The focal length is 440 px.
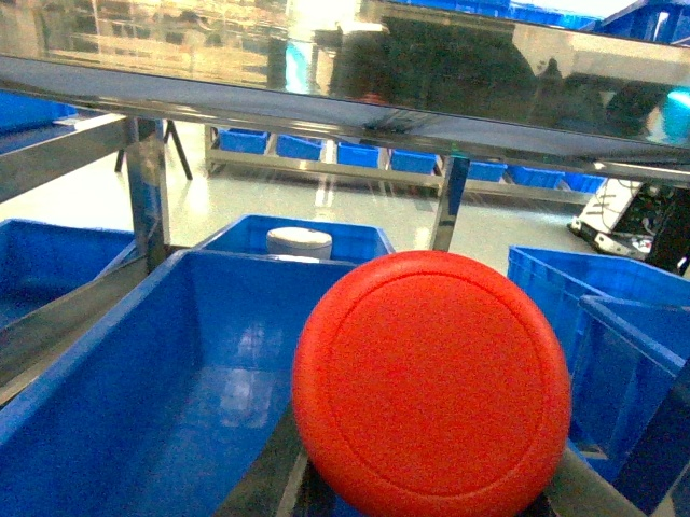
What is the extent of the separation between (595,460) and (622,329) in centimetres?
17.6

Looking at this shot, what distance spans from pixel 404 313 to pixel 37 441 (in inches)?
12.16

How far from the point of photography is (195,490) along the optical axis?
430mm

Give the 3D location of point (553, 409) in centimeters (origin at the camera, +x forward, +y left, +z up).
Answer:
(6.1, -2.8, -2.0)

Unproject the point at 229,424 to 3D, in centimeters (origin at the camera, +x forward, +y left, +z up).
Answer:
(52.3, 15.2, -18.7)

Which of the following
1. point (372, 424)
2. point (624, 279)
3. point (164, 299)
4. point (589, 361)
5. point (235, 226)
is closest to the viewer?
point (372, 424)

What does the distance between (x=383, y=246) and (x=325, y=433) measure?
83.8 centimetres

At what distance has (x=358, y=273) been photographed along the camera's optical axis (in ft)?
0.222

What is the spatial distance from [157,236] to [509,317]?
1.029 meters

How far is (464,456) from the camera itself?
0.060 metres

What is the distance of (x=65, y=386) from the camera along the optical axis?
29.8cm

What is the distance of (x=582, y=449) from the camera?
587mm

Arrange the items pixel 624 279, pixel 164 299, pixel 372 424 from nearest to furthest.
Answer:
pixel 372 424 → pixel 164 299 → pixel 624 279

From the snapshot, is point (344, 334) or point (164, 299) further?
point (164, 299)

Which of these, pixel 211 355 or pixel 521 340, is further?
pixel 211 355

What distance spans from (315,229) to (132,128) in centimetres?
43.3

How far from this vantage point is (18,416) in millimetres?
254

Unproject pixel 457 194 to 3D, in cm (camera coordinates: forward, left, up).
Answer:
(96.7, -22.8, 16.9)

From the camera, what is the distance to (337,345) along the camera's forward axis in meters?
0.062

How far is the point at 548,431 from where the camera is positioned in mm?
60

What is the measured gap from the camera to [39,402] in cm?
27.0

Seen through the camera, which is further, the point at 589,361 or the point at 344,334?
the point at 589,361

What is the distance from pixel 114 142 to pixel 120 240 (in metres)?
0.328
